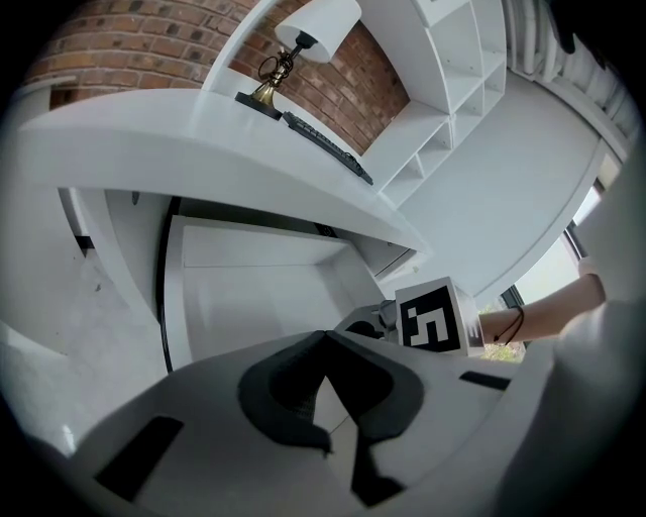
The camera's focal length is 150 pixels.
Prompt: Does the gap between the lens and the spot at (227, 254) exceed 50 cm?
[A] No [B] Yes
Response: [A] No

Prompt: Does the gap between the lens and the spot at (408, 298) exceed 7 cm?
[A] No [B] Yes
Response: [B] Yes

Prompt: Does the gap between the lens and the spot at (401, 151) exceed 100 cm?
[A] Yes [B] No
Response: [B] No

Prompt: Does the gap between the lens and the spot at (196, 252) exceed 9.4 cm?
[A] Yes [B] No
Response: [A] Yes

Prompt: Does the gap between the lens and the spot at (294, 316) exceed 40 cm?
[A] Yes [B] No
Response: [B] No

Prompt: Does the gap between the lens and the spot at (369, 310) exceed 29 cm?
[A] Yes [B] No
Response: [B] No

